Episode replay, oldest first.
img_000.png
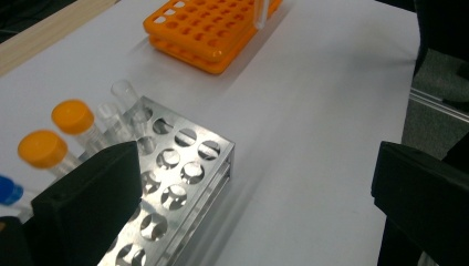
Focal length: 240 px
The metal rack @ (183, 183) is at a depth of 18 cm.
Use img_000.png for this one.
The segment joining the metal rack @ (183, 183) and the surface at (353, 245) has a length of 18 cm.
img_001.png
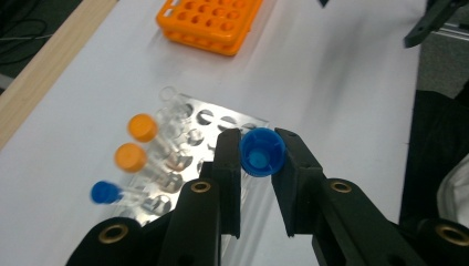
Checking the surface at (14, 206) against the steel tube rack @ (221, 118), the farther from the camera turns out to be the surface at (14, 206).
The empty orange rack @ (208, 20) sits 33 cm from the camera.
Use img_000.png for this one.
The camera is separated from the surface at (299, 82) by 35 cm.
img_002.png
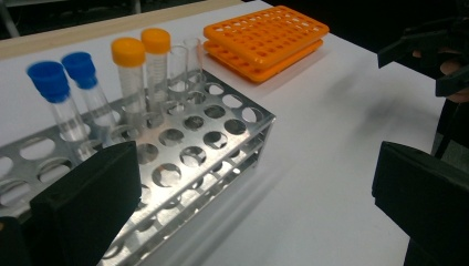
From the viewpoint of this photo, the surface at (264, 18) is 45 cm away.
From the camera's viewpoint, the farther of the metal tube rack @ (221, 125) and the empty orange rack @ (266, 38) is the empty orange rack.
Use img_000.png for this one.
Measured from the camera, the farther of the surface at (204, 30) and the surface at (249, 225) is the surface at (204, 30).
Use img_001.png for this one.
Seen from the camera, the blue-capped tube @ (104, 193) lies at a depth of 17 cm.
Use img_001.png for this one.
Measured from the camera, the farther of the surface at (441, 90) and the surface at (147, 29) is the surface at (441, 90).
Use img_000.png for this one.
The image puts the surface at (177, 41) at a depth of 31 cm.
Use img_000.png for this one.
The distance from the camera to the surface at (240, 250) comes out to 23 cm.
